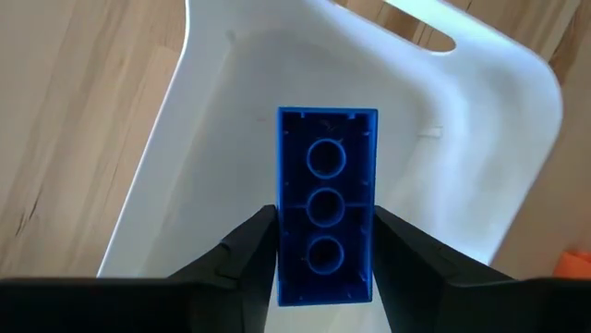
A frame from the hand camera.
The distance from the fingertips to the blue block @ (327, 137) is 1.3 inches.
